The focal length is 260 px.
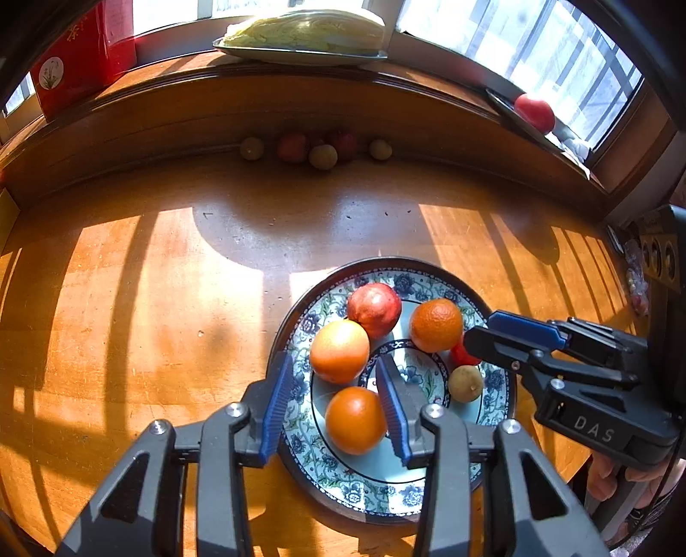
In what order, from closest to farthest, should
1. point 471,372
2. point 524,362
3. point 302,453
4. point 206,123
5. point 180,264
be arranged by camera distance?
1. point 524,362
2. point 302,453
3. point 471,372
4. point 180,264
5. point 206,123

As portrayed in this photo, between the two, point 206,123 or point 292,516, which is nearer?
point 292,516

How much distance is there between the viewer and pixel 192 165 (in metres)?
0.218

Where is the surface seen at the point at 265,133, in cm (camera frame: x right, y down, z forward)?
(-6.8, -16.4, 22.9)

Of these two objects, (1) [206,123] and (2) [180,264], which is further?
(1) [206,123]

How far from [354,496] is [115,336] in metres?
0.188

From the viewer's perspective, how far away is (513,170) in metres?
0.311

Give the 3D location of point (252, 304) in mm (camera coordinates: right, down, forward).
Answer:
(-52, 8, 169)

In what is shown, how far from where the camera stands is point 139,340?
0.141m

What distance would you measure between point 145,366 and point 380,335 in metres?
0.152

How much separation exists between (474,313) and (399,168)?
0.182m

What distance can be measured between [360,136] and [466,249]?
0.166m

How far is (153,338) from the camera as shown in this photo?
14.5 cm

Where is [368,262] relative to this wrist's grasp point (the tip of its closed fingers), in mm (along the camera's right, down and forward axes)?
(25, -55, 45)

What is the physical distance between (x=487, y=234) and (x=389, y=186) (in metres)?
0.122

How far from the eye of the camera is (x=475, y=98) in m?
0.239

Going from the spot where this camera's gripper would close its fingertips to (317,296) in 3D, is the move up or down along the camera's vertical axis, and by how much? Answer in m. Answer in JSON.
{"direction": "up", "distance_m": 0.032}

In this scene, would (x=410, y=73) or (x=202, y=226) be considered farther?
(x=410, y=73)

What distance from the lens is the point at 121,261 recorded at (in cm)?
16.1

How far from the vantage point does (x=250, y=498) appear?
115 mm

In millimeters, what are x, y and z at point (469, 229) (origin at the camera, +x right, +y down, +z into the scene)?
(146, -66, 245)

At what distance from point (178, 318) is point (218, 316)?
0.029 meters

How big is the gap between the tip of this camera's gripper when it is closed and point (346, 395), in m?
0.019

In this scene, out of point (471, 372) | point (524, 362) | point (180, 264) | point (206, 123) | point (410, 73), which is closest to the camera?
point (524, 362)

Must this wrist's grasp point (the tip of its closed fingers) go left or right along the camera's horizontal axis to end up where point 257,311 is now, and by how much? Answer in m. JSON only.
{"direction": "left", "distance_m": 0.048}

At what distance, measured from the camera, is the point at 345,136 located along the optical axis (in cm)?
23.2

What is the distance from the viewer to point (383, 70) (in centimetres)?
20.2
